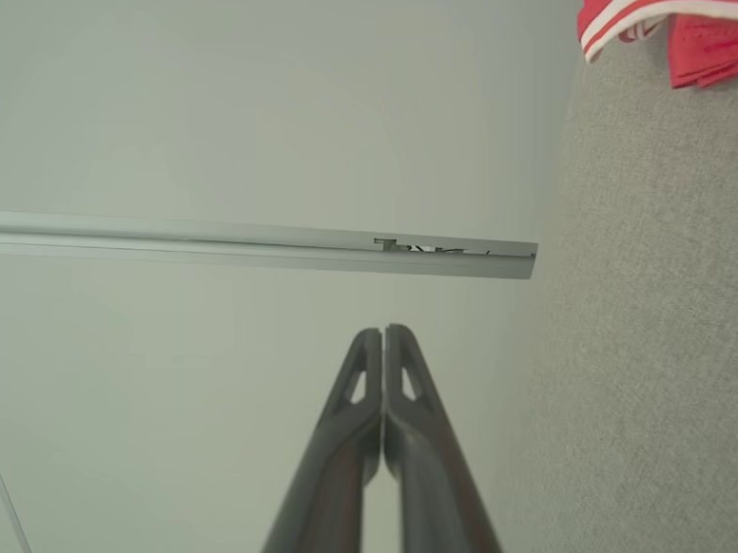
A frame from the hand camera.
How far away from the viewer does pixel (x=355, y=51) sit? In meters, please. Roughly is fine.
roughly 0.65 meters
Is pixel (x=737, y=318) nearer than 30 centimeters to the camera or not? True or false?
true
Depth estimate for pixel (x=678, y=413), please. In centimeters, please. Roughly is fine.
roughly 20 centimeters
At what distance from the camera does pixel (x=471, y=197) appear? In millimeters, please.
roughly 723 millimeters
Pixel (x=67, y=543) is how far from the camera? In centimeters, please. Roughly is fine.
roughly 105 centimeters
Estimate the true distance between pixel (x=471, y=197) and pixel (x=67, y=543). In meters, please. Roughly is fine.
roughly 1.18 meters
